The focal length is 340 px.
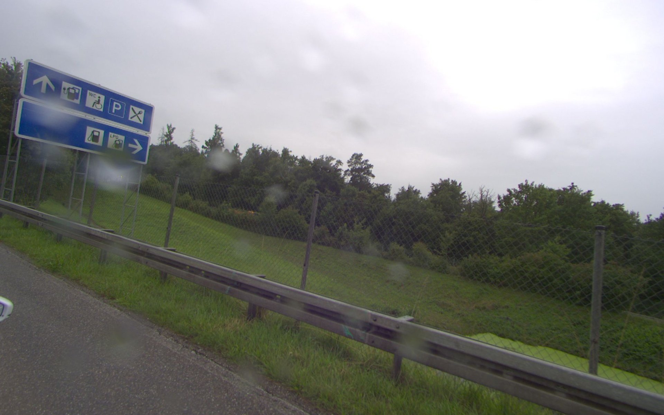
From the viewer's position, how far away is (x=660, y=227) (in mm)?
44123

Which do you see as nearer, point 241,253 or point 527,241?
point 241,253

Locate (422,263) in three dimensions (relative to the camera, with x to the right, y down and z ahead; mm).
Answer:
(10788, 5521, 41638)

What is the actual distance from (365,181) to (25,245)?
7193 centimetres

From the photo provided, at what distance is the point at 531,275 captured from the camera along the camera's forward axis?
113ft

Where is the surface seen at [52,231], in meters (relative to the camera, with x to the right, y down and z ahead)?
(-5.77, 0.30, 7.01)

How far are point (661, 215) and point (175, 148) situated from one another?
186 ft

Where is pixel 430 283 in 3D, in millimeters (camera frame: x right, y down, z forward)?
(10871, 7172, 38155)

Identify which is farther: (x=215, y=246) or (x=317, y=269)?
(x=215, y=246)

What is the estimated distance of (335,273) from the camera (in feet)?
135

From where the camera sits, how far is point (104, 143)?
1372 centimetres

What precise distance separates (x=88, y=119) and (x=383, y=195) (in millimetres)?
60821

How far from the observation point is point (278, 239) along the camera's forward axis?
173 feet

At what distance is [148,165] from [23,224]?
684 centimetres

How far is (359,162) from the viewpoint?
7978 cm

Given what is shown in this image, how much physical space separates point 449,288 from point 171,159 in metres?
31.0

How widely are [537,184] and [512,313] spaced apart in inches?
1219

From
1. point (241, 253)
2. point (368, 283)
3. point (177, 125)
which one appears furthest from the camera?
point (241, 253)

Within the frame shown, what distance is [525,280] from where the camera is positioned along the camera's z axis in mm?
35235

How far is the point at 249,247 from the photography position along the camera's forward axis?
45.8m

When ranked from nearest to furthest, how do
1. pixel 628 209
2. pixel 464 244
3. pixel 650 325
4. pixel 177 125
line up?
pixel 177 125
pixel 650 325
pixel 464 244
pixel 628 209

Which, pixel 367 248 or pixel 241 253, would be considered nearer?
pixel 241 253

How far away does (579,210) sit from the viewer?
4762 centimetres
